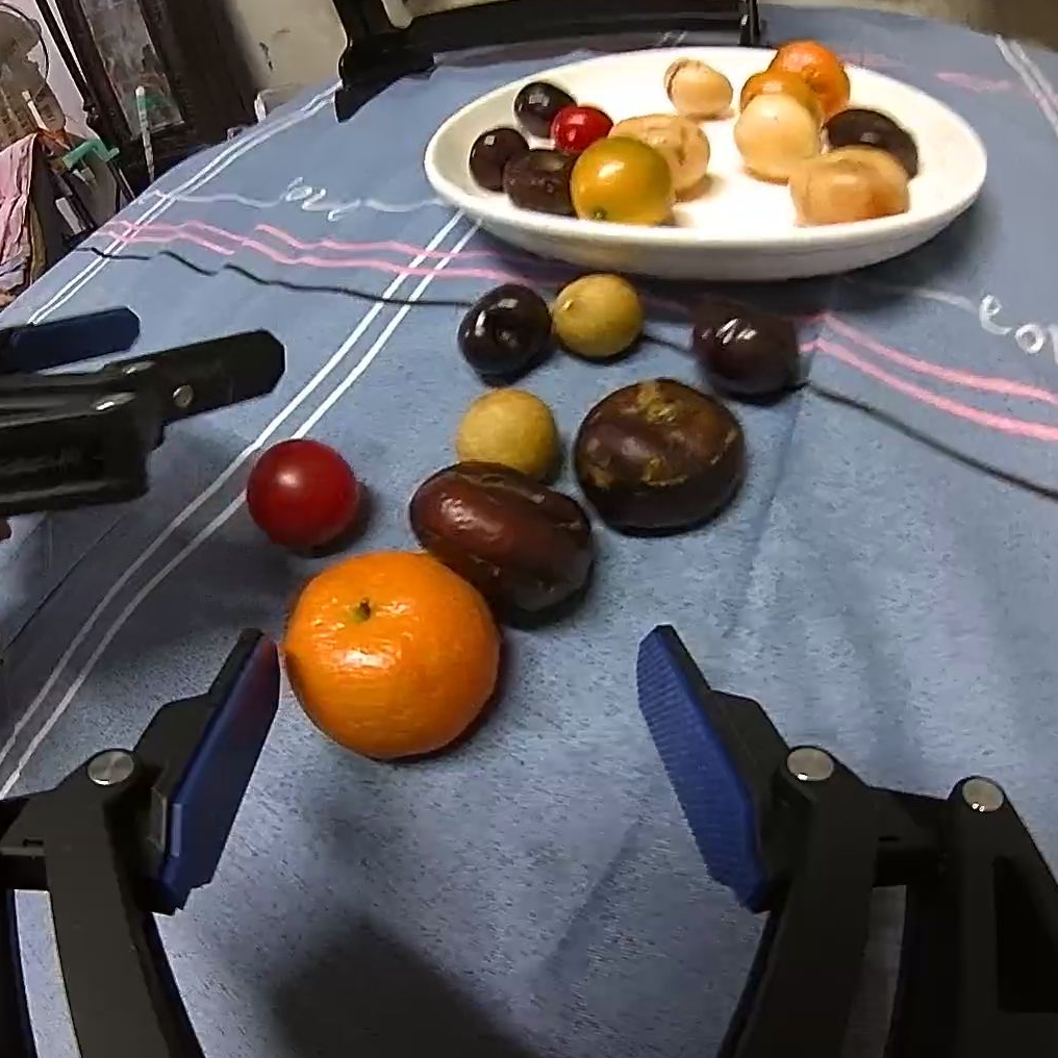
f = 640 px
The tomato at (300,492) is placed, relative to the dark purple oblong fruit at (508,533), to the left in this shot.
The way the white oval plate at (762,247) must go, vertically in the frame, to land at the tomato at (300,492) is down.
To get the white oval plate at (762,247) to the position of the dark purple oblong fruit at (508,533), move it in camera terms 3.0 inches left, 3.0 inches down and 1.3 inches back.
